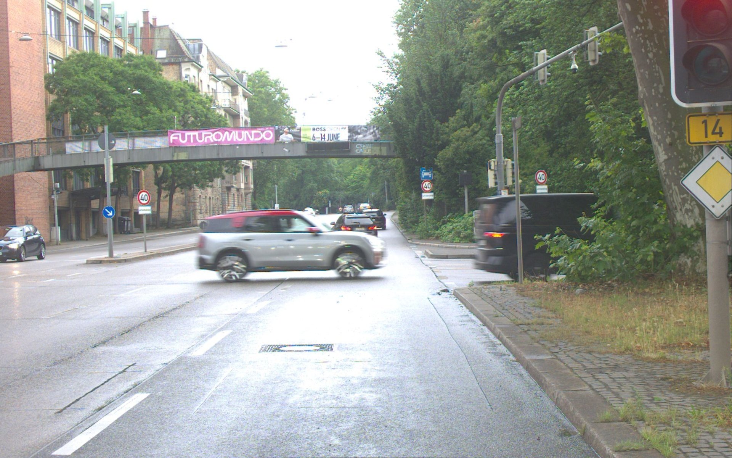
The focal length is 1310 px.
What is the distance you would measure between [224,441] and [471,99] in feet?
212

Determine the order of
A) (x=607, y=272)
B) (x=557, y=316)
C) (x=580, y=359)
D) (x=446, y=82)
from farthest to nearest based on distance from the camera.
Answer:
(x=446, y=82)
(x=607, y=272)
(x=557, y=316)
(x=580, y=359)

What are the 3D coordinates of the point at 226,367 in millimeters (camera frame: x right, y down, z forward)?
(-1372, 1418, 13037)

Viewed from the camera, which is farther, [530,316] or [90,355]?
[530,316]

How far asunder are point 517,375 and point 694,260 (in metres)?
10.6

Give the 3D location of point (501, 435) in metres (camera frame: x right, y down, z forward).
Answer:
(0.94, 1.43, 8.92)

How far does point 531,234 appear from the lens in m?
23.9

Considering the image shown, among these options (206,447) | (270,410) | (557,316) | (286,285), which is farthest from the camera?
(286,285)

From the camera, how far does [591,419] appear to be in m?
9.02

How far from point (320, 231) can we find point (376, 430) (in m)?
21.2

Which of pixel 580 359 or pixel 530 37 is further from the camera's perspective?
pixel 530 37

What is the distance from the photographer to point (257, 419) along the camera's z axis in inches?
380

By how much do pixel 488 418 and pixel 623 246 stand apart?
39.5 feet

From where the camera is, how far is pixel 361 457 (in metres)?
8.19

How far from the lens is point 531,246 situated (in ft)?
78.5

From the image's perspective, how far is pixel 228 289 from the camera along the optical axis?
26.6 meters

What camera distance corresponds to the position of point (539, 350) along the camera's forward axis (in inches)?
514

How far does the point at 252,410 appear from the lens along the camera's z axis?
406 inches

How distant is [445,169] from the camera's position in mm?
63192

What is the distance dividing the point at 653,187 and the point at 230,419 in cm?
1451

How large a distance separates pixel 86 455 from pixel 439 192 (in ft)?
183

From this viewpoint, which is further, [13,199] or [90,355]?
[13,199]

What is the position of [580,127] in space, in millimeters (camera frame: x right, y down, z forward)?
(10707, -4741, 64634)
